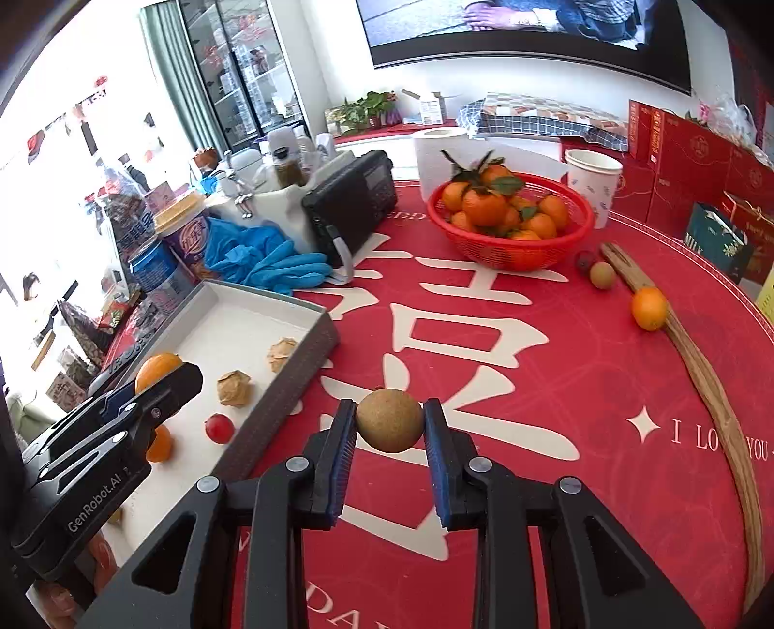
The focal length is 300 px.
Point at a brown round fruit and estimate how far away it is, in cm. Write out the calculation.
Location: (391, 420)
Edge pixels: (366, 396), (413, 444)
Span in pixels = √((413 - 366)² + (444 - 396)²) = 67 px
Real span ≈ 2.5 cm
Depth = focal length × real span / span in pixels = 300 × 2.5 / 67 = 11.2 cm
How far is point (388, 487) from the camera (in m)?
0.16
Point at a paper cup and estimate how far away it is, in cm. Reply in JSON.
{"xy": [592, 175], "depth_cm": 23.7}
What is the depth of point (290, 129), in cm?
26.1
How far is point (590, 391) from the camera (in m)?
0.17
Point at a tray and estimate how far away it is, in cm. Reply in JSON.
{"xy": [224, 328], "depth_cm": 29.2}
